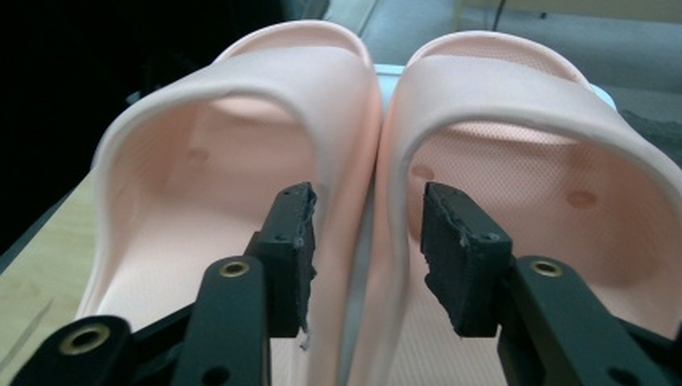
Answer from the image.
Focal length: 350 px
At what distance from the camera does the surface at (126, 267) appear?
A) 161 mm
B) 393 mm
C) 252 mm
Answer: A
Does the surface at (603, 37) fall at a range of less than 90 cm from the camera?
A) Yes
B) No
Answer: B
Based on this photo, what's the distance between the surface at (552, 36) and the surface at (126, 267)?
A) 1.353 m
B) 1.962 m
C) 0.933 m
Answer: B
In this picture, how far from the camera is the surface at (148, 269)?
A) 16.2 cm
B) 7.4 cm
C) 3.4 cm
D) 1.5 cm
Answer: A
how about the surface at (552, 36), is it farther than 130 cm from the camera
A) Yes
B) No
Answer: A
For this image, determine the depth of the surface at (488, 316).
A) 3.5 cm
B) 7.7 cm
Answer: B
